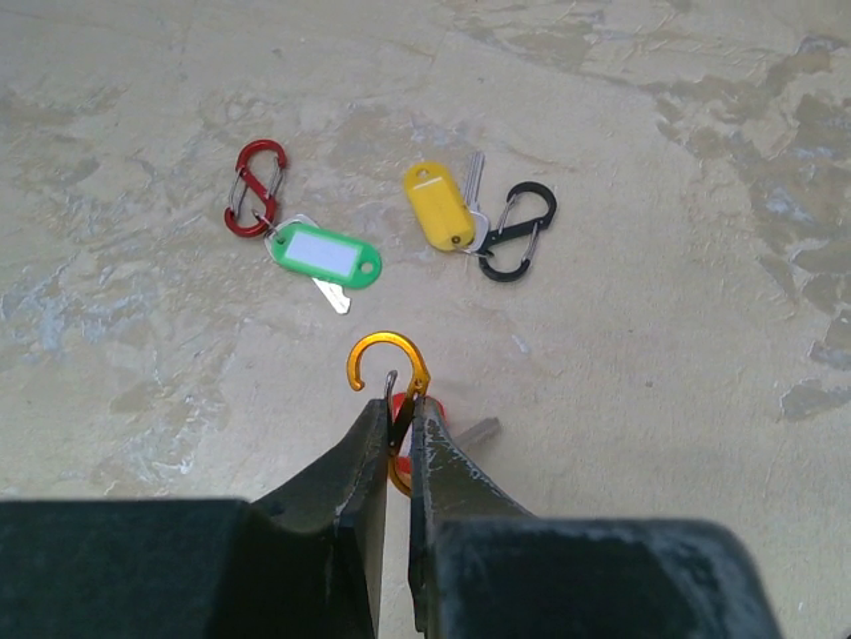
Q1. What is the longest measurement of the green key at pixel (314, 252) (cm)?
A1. 5.0 cm.

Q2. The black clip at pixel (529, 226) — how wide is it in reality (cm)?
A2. 1.9 cm.

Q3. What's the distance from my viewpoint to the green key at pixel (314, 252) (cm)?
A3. 22.5 cm.

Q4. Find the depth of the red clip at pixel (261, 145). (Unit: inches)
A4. 9.6 in.

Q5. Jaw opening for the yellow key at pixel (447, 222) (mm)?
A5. 22 mm.

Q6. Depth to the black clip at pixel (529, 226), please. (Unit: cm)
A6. 22.6 cm.

